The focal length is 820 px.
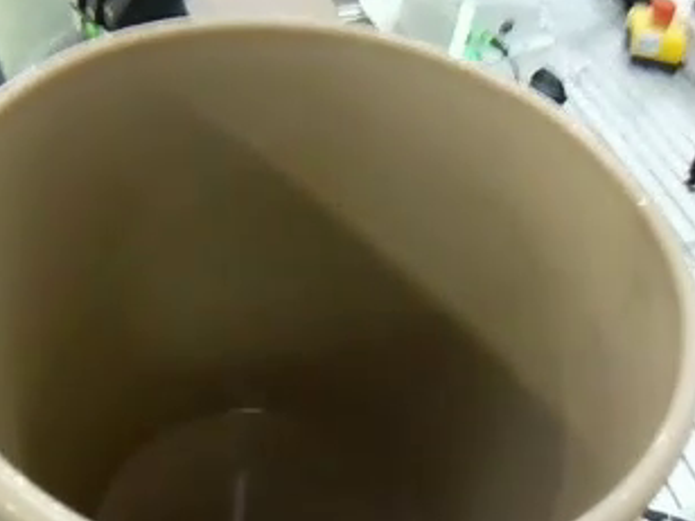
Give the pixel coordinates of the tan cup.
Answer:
(296,384)

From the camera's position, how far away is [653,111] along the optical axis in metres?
1.022

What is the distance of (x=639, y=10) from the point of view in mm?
1094

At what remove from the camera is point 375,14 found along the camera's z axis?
1104 mm

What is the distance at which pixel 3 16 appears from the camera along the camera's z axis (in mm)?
595

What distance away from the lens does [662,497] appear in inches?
25.52
